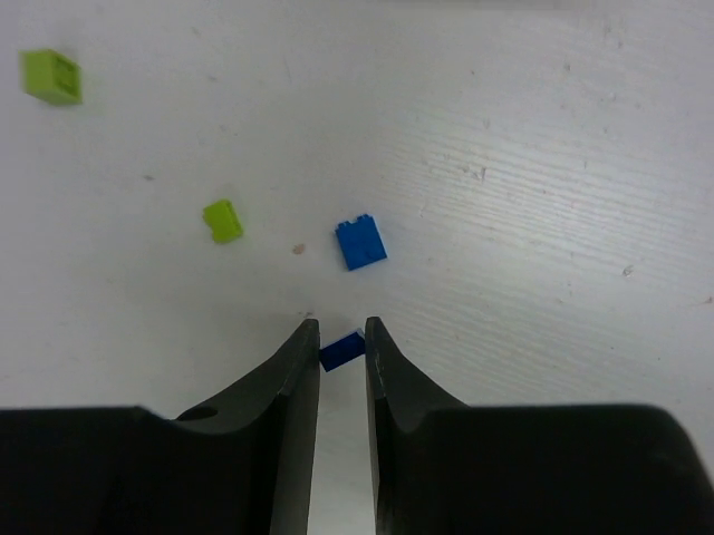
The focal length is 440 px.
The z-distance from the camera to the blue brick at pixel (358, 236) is 172 millimeters.
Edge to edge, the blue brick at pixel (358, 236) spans 15 millimeters.
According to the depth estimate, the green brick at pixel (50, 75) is 170 millimeters from the camera.
